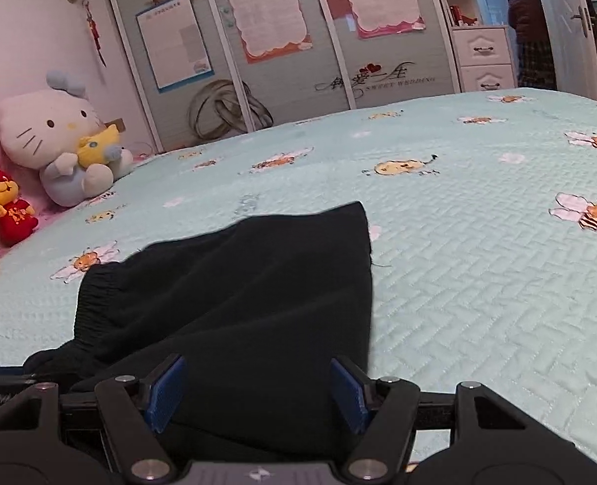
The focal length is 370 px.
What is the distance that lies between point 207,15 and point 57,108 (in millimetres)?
1304

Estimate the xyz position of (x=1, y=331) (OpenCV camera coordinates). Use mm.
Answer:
(-449, 127, 416)

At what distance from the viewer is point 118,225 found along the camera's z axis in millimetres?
727

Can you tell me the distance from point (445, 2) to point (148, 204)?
2.063 m

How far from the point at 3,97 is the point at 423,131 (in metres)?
1.662

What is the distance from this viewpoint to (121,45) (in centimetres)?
207.7

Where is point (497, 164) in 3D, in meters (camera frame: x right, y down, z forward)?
(0.322, -0.131, 0.528)

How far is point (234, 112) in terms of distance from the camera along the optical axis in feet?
7.446

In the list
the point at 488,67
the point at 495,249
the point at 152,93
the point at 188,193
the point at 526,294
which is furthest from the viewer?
the point at 152,93

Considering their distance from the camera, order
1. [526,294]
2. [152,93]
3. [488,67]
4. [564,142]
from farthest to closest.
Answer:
[152,93]
[488,67]
[564,142]
[526,294]

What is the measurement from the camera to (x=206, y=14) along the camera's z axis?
1.976 m

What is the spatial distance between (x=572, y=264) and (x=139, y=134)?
2.516m

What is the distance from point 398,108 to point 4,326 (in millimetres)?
1212

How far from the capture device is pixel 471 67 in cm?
188.3

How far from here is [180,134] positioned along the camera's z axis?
2.378 meters

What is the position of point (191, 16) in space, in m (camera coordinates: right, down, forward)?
(-0.642, -1.472, 1.987)

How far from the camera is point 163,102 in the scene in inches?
89.89

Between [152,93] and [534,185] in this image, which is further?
[152,93]

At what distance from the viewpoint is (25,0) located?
122.5cm

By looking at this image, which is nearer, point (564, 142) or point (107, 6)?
point (564, 142)

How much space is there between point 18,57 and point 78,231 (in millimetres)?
1269

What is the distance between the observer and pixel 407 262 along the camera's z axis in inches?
13.47

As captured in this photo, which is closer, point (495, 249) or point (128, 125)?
point (495, 249)
